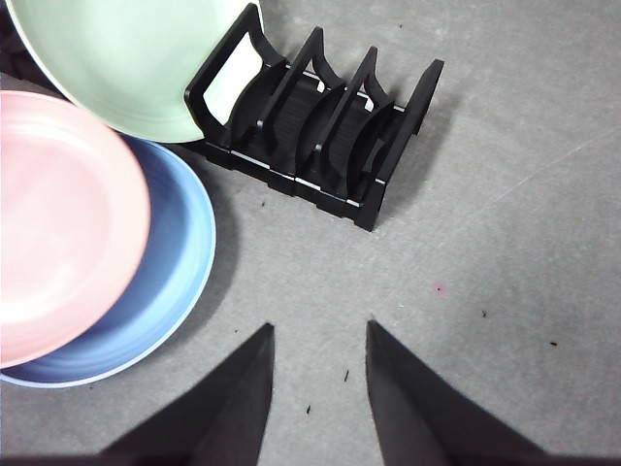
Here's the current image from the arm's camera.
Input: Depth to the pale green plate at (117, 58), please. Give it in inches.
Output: The pale green plate at (117, 58) sits about 13.4 inches away.
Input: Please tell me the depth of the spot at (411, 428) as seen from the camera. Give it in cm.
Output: About 7.9 centimeters.
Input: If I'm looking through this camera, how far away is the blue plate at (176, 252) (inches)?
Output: Roughly 13.7 inches from the viewpoint.
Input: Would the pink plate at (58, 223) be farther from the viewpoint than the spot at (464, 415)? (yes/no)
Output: Yes
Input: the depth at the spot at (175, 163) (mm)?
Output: I'd say 354 millimeters.
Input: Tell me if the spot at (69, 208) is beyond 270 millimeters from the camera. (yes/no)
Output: Yes
